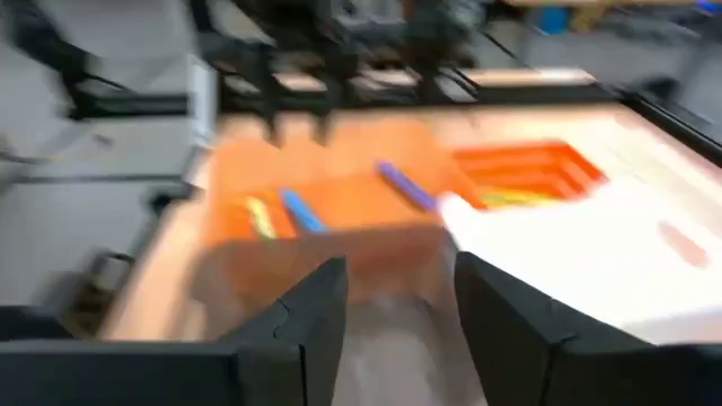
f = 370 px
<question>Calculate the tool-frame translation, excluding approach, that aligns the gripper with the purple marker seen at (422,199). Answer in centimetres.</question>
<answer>Right: 5.8 cm, down: 8.8 cm.</answer>
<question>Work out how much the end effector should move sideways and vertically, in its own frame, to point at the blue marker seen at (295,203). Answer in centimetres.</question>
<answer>Left: 8.9 cm, down: 9.0 cm.</answer>
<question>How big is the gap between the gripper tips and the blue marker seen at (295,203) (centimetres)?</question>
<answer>32.3 cm.</answer>
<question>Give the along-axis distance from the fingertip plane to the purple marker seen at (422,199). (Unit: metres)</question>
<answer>0.308 m.</answer>
